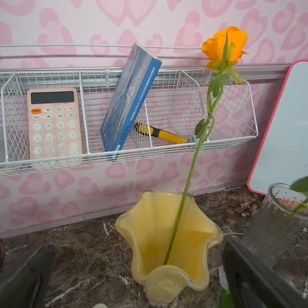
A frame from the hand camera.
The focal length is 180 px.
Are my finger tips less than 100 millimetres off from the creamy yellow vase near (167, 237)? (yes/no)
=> no
